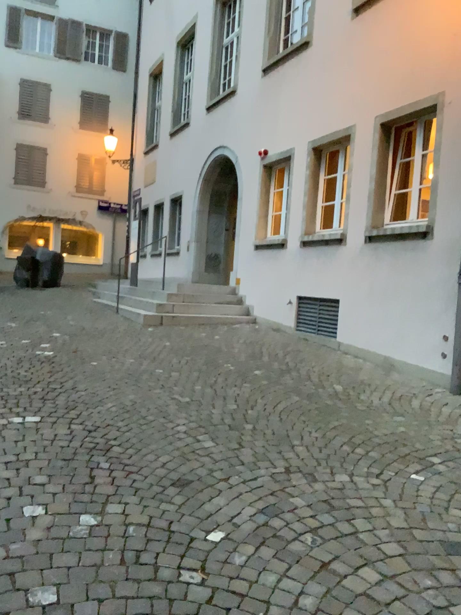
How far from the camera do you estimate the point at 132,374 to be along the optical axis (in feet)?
16.1

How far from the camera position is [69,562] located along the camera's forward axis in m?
2.07

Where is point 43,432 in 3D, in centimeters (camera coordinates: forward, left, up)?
(337, 123, -87)

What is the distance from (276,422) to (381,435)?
0.79 metres

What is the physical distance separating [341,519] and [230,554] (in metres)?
0.67

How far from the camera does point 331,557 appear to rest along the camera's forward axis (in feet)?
7.45

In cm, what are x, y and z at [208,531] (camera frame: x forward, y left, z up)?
(240, 10, -108)

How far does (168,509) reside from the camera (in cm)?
256

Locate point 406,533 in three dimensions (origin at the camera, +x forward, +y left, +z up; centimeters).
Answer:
(250, -86, -113)

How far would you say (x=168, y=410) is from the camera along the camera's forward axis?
4027mm

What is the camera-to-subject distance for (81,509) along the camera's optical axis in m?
2.48

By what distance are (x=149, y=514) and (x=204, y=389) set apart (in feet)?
7.09

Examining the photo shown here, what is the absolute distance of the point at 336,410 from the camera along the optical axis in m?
4.30

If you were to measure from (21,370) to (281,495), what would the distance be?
9.71ft

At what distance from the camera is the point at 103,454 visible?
3.13 meters

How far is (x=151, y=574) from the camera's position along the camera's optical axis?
2.05m

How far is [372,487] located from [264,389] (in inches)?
74.3
